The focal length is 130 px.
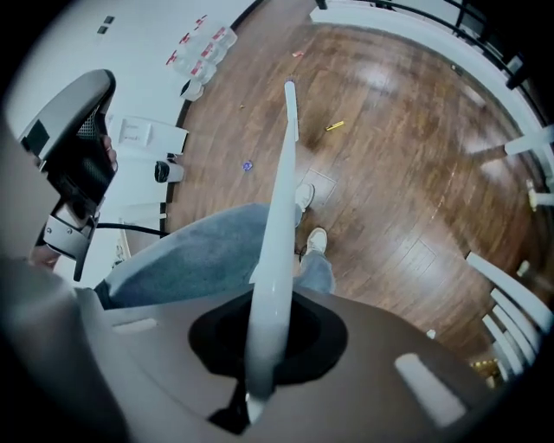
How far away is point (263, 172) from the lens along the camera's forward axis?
80.7 cm

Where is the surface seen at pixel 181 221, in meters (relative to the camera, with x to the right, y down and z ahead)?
(-1.211, 0.038, 1.500)

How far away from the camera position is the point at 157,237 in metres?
1.876

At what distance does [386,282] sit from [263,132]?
1.151 meters

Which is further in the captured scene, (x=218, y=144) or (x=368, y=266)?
(x=218, y=144)

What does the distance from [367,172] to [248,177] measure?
27.91 inches

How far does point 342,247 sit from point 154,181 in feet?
6.651

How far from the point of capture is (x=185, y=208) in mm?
1392

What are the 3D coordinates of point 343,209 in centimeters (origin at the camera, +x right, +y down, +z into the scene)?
(34.9, -4.2, 61.4)

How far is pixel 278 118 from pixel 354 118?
444 millimetres

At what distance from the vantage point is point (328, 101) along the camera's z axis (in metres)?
0.545

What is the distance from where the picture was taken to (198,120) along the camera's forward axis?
3.629 feet

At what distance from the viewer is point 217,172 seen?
1021 mm

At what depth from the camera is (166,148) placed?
3.674ft

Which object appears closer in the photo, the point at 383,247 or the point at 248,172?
the point at 383,247

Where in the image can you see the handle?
(275, 233)

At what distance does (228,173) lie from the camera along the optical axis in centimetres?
95.8

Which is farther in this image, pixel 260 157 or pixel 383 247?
pixel 260 157
